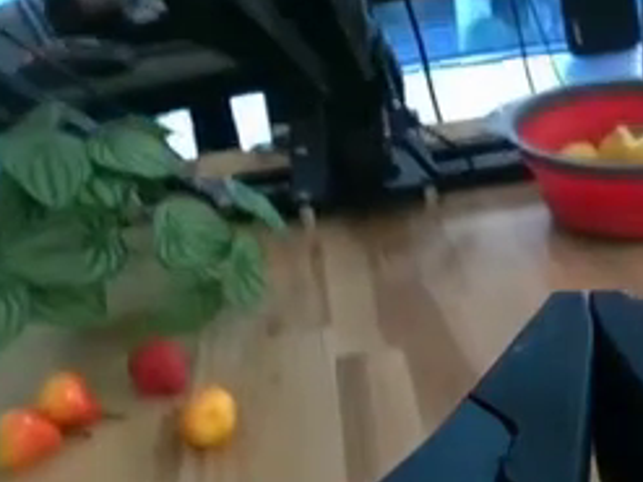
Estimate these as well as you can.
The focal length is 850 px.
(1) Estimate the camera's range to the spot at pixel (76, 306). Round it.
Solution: Close to 0.60m.
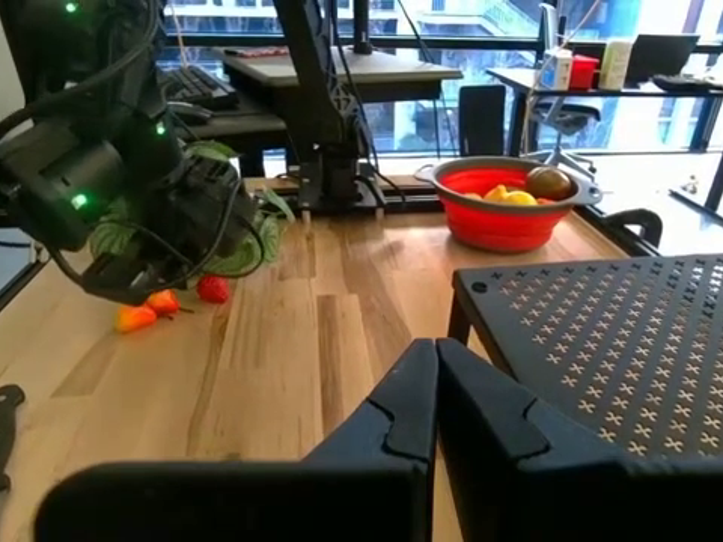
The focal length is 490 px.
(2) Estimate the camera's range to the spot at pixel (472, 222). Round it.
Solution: Close to 0.60m.
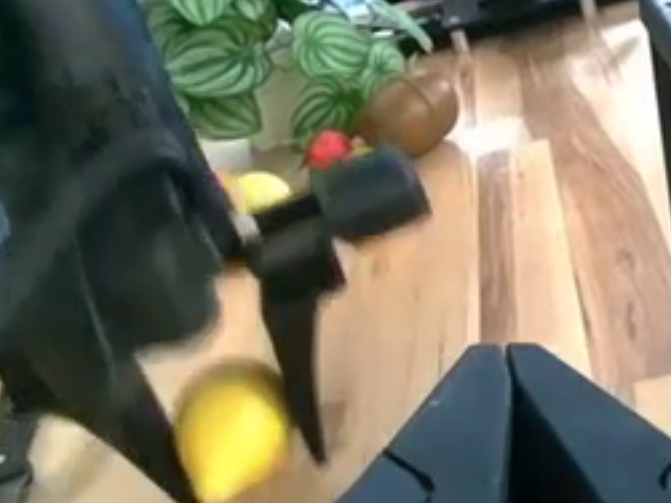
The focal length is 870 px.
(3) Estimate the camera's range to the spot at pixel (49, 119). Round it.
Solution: Close to 0.26m.
